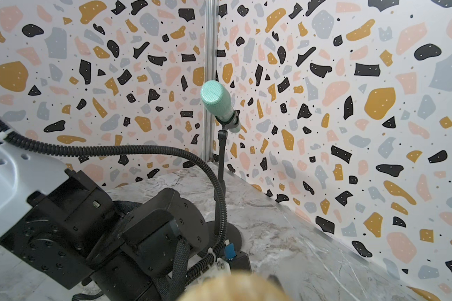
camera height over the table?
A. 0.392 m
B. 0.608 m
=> A
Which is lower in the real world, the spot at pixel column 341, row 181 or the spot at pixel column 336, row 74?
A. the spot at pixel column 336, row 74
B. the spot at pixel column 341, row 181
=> B
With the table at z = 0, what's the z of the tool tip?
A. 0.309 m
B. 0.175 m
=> A
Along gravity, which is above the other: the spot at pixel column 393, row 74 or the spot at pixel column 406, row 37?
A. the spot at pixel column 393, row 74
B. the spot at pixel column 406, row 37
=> B
